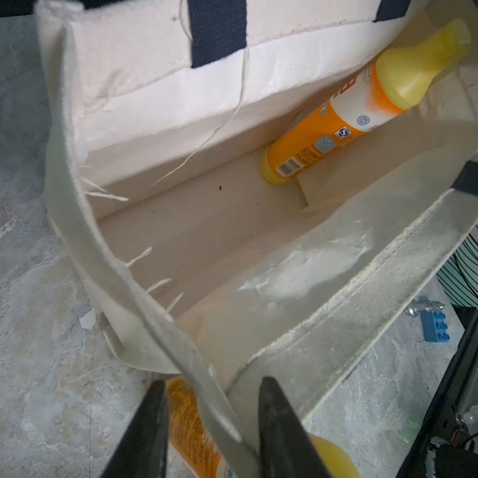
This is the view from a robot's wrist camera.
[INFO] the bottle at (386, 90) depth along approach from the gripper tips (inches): 8
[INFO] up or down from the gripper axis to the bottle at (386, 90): up
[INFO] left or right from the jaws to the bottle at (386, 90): right
